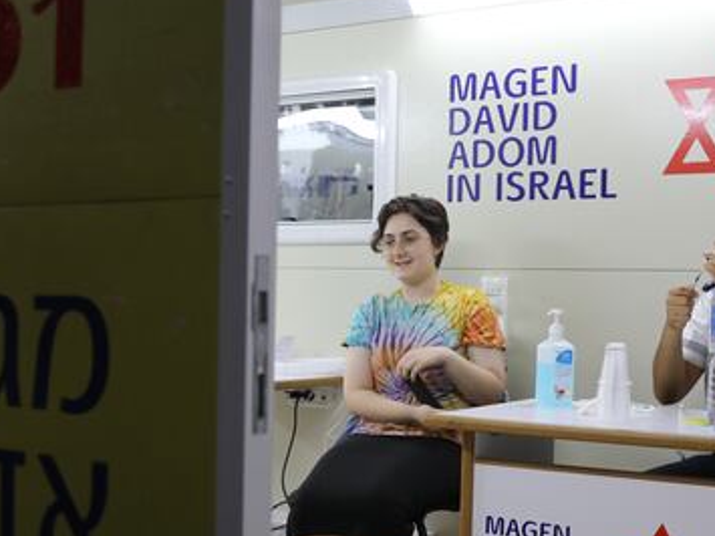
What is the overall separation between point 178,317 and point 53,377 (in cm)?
19

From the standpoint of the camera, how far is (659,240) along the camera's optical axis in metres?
4.06

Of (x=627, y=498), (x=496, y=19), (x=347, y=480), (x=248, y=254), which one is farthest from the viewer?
(x=496, y=19)

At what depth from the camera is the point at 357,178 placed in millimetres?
4748

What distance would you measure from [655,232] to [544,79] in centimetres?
74

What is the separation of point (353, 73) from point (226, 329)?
12.3 ft

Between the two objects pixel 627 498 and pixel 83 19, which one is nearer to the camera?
pixel 83 19

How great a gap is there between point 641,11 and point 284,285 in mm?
1845

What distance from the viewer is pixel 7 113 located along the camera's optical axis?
128cm

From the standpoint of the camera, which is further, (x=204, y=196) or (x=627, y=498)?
(x=627, y=498)

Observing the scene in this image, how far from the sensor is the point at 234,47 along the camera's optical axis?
1.11 meters

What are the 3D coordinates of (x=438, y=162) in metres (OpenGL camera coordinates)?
(0.32, 0.42, -4.54)

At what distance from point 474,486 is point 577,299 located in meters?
1.43

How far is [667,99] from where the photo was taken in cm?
407

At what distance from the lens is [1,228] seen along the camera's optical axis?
1280mm

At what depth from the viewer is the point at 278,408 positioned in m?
4.84

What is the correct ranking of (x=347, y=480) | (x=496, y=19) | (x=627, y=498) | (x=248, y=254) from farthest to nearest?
(x=496, y=19), (x=347, y=480), (x=627, y=498), (x=248, y=254)

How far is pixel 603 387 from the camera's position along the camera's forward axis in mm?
3160

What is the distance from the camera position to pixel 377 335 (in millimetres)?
4080

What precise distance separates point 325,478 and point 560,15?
1.96 meters

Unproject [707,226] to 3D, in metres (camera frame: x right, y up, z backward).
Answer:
(1.24, 0.14, -3.97)

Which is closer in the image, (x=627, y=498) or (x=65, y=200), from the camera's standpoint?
(x=65, y=200)

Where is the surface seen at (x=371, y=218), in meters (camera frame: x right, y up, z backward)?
(0.06, 0.20, -4.69)
